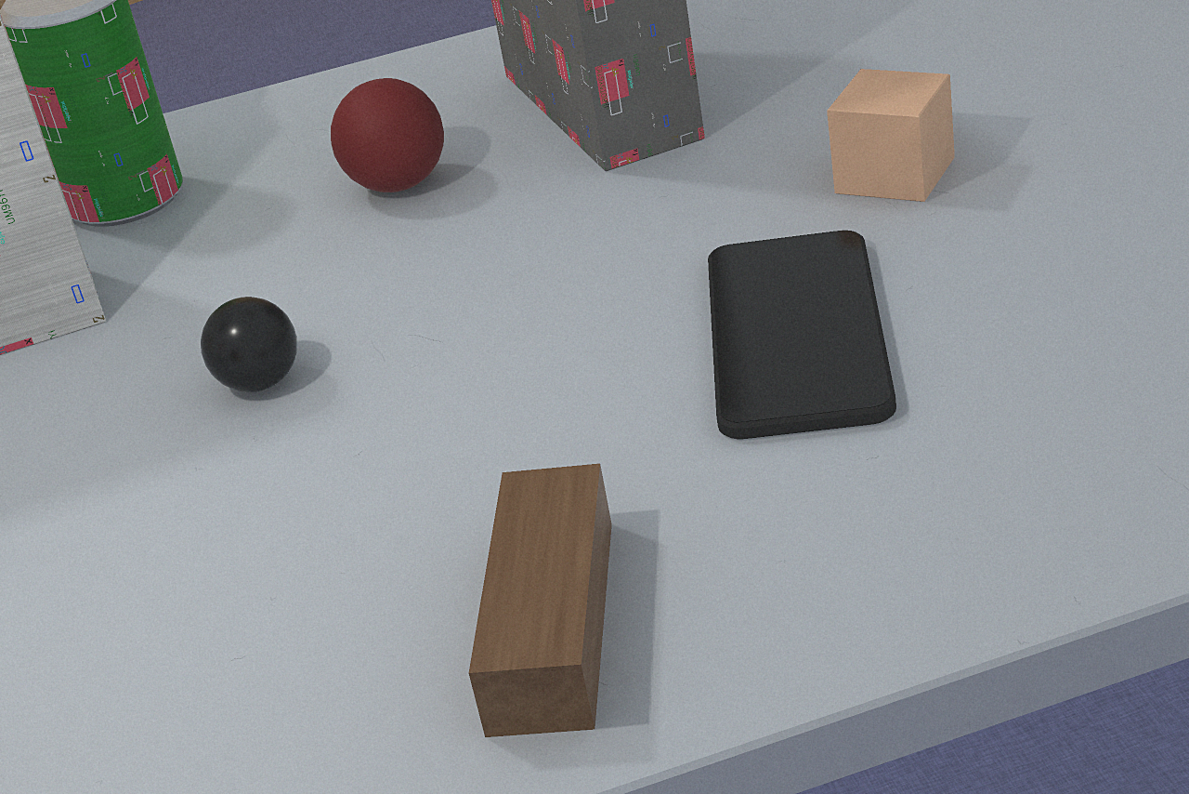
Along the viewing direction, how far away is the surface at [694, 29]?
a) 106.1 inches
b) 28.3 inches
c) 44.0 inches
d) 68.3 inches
c
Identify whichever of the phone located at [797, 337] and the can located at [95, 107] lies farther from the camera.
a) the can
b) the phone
a
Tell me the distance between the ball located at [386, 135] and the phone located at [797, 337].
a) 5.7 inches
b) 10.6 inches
b
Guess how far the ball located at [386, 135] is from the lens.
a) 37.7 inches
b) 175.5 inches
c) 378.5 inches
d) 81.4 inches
a
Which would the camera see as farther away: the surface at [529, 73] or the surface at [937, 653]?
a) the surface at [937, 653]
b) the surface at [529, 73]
b
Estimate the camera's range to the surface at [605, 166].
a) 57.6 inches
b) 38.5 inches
b
